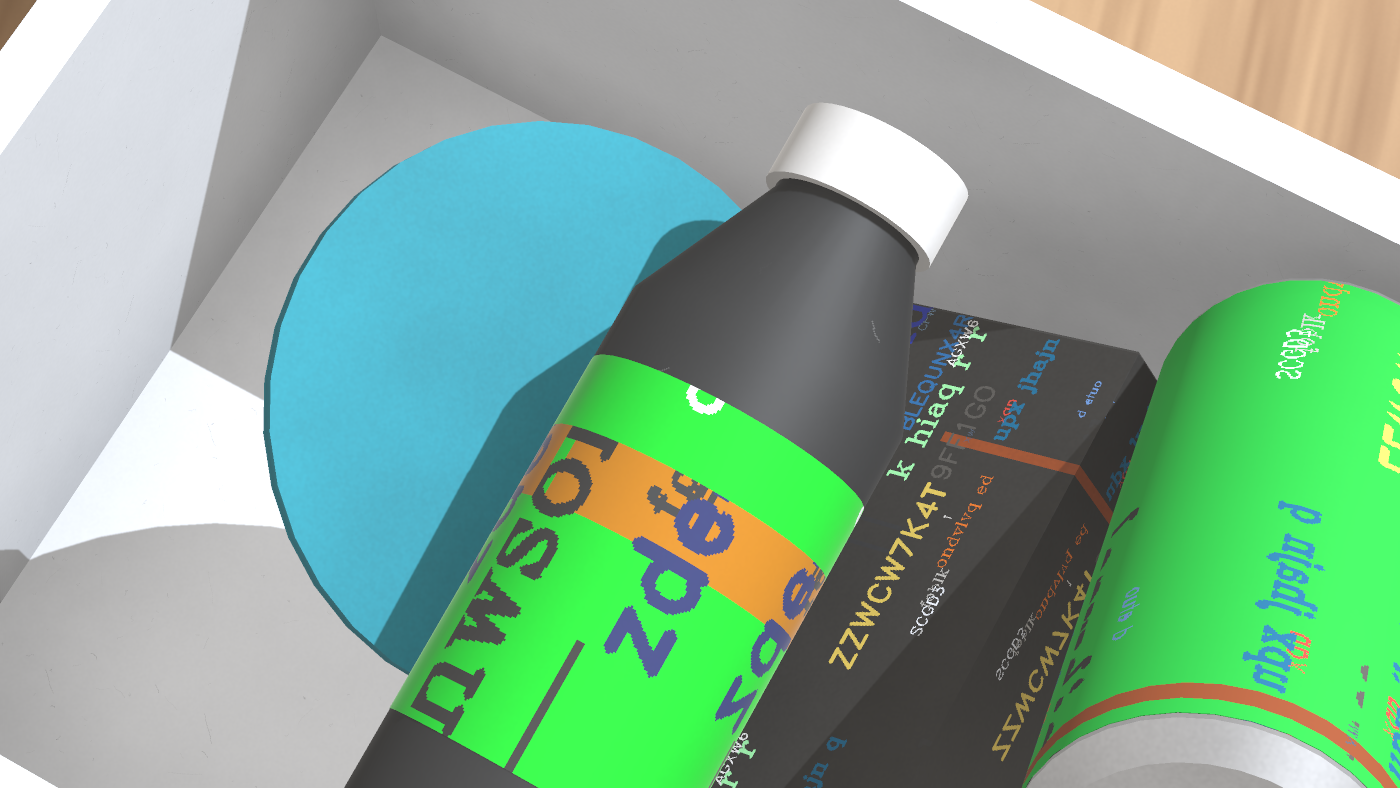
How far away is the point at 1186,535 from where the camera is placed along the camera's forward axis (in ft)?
1.246

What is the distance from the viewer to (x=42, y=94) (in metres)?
0.444

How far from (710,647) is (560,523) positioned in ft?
0.095

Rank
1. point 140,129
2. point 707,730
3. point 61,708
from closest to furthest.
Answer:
point 707,730 < point 140,129 < point 61,708

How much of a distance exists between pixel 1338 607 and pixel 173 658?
25.3cm

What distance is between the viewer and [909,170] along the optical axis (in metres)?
0.423

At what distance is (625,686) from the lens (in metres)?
0.397

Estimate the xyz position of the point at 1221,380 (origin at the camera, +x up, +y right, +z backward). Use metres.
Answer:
(0.002, 0.081, -0.420)

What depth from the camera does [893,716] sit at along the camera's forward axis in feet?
1.440

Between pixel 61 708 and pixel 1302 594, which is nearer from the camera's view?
pixel 1302 594

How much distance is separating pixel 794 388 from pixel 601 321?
0.057 metres

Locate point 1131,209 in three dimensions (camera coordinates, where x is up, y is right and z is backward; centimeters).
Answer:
(3.2, 7.5, -47.4)

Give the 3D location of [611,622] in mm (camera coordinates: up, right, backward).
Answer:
(-34, -13, -398)

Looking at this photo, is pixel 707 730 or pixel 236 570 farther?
pixel 236 570

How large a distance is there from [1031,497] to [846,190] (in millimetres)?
65

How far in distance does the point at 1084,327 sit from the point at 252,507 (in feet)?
0.553

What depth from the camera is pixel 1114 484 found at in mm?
459

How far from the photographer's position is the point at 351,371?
43.5 centimetres

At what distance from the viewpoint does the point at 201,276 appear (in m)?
0.550

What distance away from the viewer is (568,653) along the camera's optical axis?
0.397 metres

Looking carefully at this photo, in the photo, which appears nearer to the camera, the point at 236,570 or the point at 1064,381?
the point at 1064,381

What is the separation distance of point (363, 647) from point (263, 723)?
24mm

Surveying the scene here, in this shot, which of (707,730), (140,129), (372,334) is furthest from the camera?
(140,129)
